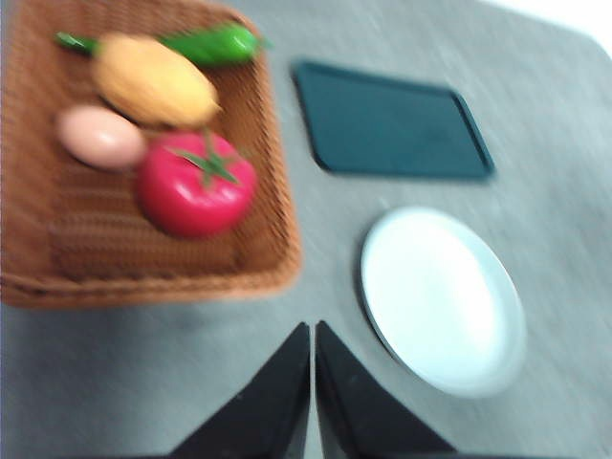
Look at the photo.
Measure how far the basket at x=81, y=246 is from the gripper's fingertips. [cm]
25 centimetres from the fingertips.

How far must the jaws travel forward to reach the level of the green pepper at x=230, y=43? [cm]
That'd be 31 centimetres.

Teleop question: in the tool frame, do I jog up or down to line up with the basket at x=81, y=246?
Move down.

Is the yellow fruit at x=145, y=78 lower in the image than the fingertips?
No.

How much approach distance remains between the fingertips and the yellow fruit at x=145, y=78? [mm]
Approximately 249 millimetres.

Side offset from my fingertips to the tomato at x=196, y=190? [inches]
Maybe 3 inches to the left.

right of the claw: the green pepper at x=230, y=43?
no

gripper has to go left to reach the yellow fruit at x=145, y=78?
yes

